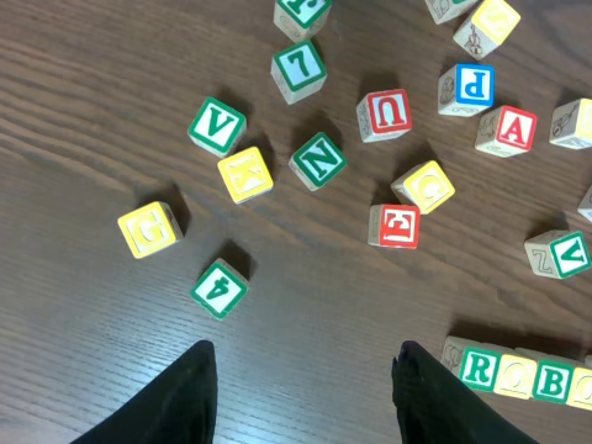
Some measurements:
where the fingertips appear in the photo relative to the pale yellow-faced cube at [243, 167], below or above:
below
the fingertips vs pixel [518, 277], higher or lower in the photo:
lower
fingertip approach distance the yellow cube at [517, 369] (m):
0.149
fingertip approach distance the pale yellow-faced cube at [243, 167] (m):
0.193
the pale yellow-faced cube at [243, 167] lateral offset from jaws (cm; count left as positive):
4.0
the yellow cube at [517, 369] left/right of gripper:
right
